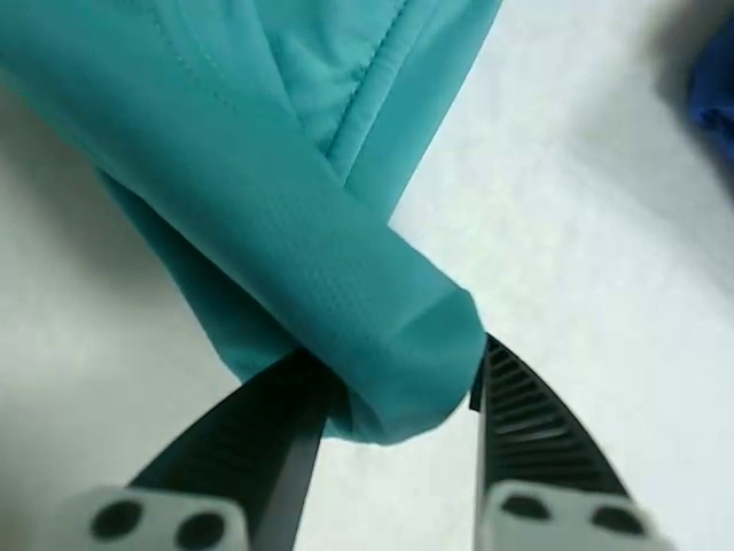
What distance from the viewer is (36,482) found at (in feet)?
0.454

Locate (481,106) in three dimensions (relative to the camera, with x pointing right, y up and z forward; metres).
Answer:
(0.036, 0.048, 0.155)

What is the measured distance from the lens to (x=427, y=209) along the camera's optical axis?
15.5 centimetres

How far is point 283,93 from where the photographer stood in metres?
0.129

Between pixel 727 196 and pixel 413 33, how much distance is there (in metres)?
0.127

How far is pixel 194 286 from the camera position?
0.128m

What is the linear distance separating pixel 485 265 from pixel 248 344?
77 mm

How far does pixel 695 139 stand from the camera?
0.174m

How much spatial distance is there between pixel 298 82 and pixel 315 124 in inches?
0.43

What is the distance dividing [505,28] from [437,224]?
6.0cm

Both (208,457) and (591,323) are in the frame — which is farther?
(591,323)

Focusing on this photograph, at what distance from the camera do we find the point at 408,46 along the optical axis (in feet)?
0.446

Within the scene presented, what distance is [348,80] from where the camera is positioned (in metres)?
0.133

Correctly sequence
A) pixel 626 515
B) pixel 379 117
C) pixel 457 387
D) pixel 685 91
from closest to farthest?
pixel 626 515
pixel 457 387
pixel 379 117
pixel 685 91

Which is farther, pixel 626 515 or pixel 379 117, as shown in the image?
pixel 379 117

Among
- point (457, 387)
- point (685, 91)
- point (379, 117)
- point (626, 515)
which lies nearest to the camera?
point (626, 515)

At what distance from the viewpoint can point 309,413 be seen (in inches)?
4.15

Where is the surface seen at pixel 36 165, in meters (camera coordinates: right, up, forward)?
(-0.080, 0.025, 0.130)

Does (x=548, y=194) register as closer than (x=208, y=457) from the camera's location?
No

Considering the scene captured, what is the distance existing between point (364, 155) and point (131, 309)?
7.4 centimetres

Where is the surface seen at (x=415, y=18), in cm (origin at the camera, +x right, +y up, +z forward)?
(1.4, 6.4, 13.6)

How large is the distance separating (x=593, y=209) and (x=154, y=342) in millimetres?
139

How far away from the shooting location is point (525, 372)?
0.111 m
